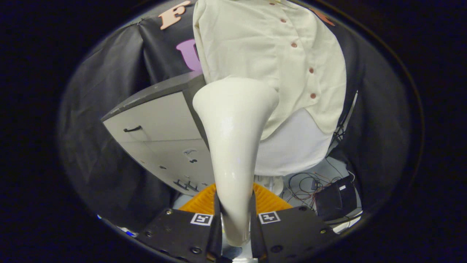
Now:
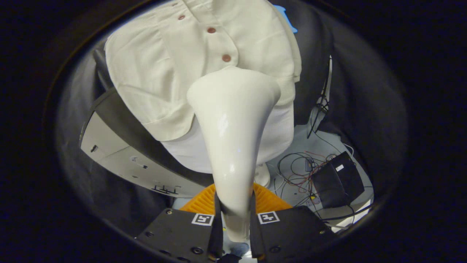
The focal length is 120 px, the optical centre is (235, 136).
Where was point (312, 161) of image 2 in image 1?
[319, 181]
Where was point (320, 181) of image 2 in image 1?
[321, 199]
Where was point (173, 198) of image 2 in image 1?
[179, 194]
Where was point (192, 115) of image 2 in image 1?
[280, 126]
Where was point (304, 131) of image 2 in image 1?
hidden
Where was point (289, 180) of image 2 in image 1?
[296, 195]
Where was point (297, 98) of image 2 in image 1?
hidden
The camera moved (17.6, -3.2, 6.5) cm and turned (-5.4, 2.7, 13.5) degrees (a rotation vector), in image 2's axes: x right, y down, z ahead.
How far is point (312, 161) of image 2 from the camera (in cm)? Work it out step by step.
Same point in image 1: (319, 181)
Lens distortion: too large to triangulate
Depth ≈ 95.3 cm
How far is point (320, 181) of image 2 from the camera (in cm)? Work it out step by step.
Same point in image 1: (321, 199)
Lens distortion: too large to triangulate
Depth ≈ 68.4 cm
